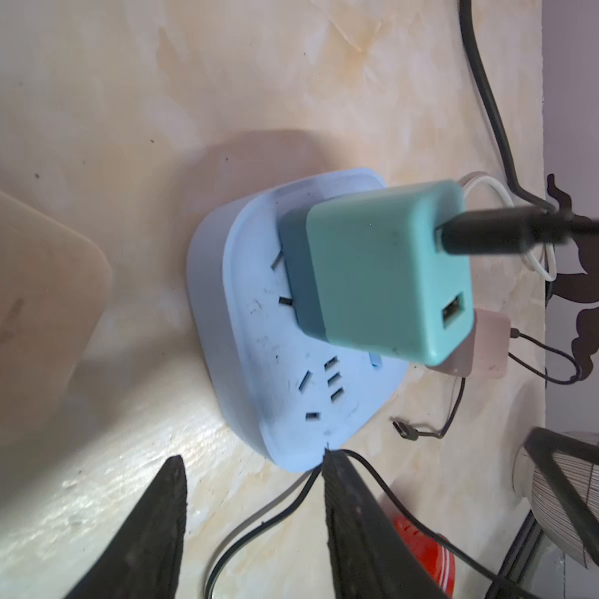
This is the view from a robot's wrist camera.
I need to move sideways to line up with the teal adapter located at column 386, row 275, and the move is 33mm to the right.
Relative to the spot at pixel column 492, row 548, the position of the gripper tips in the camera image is higher.
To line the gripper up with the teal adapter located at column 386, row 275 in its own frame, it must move 54mm up.
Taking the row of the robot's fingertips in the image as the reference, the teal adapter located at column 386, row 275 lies above it.
